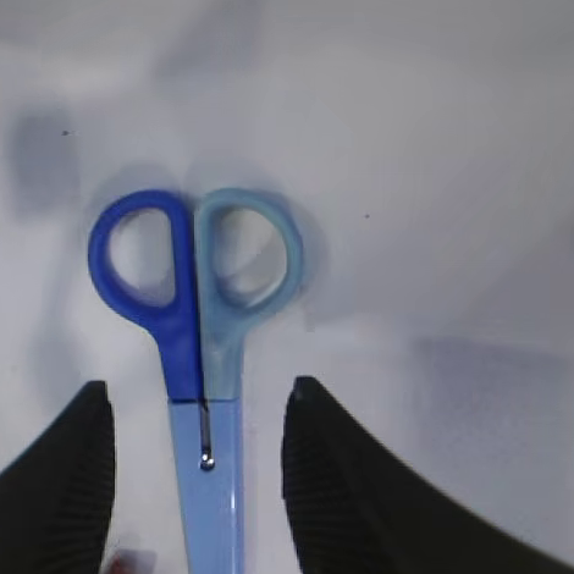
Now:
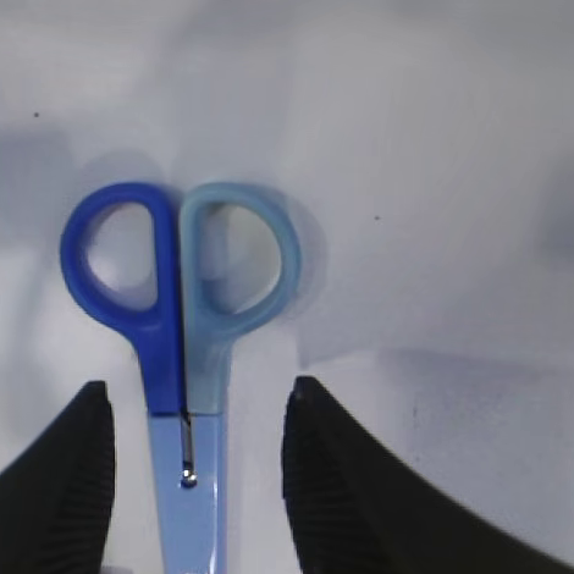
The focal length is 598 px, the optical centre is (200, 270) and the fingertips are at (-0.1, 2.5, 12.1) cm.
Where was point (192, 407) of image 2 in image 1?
[209, 394]
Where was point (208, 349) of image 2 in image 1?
[223, 341]
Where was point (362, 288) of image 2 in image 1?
[362, 282]
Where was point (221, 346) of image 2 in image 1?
[234, 337]
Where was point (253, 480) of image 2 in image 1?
[267, 464]
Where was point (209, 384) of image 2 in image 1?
[224, 372]
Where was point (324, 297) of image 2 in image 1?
[328, 288]
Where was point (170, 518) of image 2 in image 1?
[190, 500]
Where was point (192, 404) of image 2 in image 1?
[209, 391]
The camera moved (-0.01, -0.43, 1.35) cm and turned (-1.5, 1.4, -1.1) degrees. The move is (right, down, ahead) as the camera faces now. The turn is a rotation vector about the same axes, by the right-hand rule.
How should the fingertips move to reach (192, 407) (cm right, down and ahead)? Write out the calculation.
Same point in image 1: (209, 394)
Lens distortion: small
Corrected for the turn = (209, 394) rotated by (1.5, -1.4, 1.1) degrees = (192, 378)
Disparity in y = 378 − 407 = -29 px
Pixels from centre = 378 − 270 = 108 px
Depth = (focal length × move down − pixels from centre × move ahead) / disparity = (598 × (-0.43) − 108 × 1.35) / (-29) = (-257.14 − 145.8) / (-29) = -402.94 / (-29) = 13.9 cm
Right of the camera = (x − centre x) × depth / focal length = (192 − 200) × 13.9 / 598 = -0.2 cm
Down from the camera = (y − centre y) × depth / focal length = (407 − 270) × 13.9 / 598 = 3.2 cm
Offset = (right, down, depth) − fingertips = (-0.2, 3.2, 13.9) − (-0.1, 2.5, 12.1) = (-0.1, 0.7, 1.8) cm
Would the fingertips close on that exact spot? maybe
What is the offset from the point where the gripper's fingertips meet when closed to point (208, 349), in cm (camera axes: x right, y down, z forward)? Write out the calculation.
Same point in image 1: (223, 341)
Lens distortion: small
Corrected for the turn = (223, 341) rotated by (1.5, -1.4, 1.1) degrees = (207, 325)
Disparity in y = 325 − 349 = -24 px
Pixels from centre = 325 − 270 = 55 px
Depth = (focal length × move down − pixels from centre × move ahead) / disparity = (598 × (-0.43) − 55 × 1.35) / (-24) = (-257.14 − 74.25) / (-24) = -331.39 / (-24) = 13.8 cm
Right of the camera = (x − centre x) × depth / focal length = (208 − 200) × 13.8 / 598 = 0.2 cm
Down from the camera = (y − centre y) × depth / focal length = (349 − 270) × 13.8 / 598 = 1.8 cm
Offset = (right, down, depth) − fingertips = (0.2, 1.8, 13.8) − (-0.1, 2.5, 12.1) = (0.3, -0.7, 1.7) cm
Would the fingertips close on that exact spot? no
